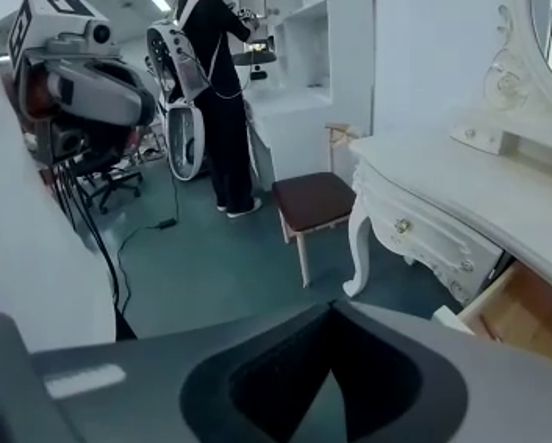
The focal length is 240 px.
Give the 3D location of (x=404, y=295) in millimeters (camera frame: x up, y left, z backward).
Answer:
(-402, -646, -1096)

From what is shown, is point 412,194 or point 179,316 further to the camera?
point 179,316

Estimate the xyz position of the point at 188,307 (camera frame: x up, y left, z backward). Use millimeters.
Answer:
(-488, 505, -1344)

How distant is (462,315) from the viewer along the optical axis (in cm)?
27.1

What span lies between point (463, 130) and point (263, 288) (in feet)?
3.995

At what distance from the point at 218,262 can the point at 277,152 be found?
806 millimetres

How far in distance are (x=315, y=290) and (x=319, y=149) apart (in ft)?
2.594

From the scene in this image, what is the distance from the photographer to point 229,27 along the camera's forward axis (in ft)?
3.788

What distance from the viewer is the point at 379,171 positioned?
560 millimetres

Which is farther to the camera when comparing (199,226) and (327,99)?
(199,226)

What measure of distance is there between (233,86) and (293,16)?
677mm

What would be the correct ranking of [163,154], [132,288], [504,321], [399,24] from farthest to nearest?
[163,154]
[132,288]
[399,24]
[504,321]

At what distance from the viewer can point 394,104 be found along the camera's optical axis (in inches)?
40.49

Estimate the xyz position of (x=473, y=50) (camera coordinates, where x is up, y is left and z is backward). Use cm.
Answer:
(58.0, -64.4, -49.7)

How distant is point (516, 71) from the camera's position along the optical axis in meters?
0.374

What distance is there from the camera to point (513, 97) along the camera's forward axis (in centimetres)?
41.9

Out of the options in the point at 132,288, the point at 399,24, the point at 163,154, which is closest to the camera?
the point at 399,24

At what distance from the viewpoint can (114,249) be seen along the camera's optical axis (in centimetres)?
187.7

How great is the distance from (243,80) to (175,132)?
119.3 centimetres

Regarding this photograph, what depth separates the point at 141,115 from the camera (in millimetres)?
171

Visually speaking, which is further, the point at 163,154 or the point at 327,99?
the point at 163,154

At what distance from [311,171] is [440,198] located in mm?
998

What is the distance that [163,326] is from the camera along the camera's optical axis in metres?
1.277
